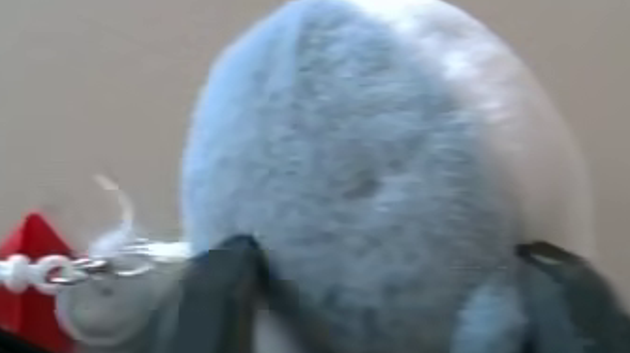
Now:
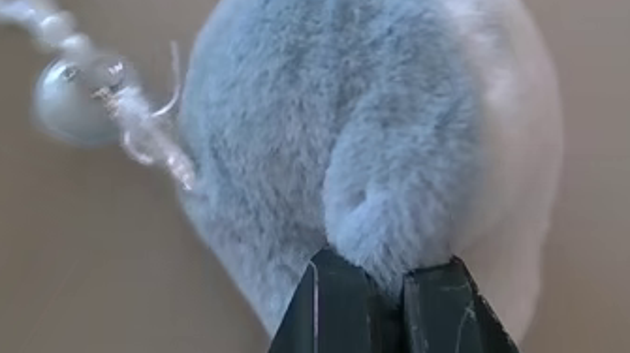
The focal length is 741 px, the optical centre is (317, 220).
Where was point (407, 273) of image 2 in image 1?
moved
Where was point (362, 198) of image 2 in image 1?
moved
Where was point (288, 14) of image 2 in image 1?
moved
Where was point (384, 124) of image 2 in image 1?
moved
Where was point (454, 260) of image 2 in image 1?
on the gripper
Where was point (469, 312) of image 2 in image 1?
on the gripper
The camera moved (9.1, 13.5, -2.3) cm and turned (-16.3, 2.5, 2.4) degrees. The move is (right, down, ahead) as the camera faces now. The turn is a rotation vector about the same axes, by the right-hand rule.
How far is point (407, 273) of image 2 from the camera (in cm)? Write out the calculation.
Match in image 1: it moved, so can't triangulate
Estimated depth ~ 10.8 cm
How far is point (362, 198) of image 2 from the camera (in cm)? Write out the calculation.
Match in image 1: it moved, so can't triangulate
Estimated depth ~ 11.4 cm
